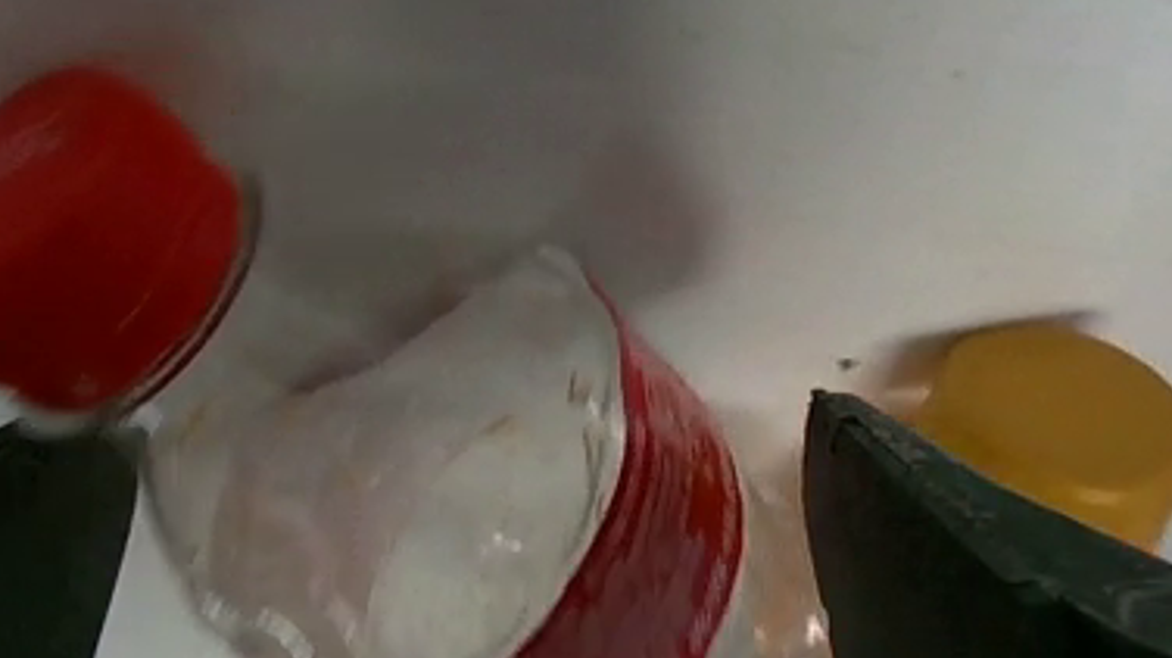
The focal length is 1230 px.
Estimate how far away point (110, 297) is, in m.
0.107
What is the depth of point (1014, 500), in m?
0.104
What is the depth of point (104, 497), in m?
0.139
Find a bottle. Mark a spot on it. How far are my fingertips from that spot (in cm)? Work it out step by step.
Where the fingertips would meet: at (462, 414), depth ~ 14.9 cm
Bottle: at (478, 531), depth ~ 12.8 cm
Forward = object depth - fingertip depth = 12.8 - 14.9 = -2.1 cm
Right of the fingertips ~ 0.2 cm
Down from the fingertips ~ 1.0 cm
Distance = sqrt(forward**2 + right**2 + down**2) = sqrt((-2.1)**2 + 0.2**2 + 1.0**2) = 2.3 cm
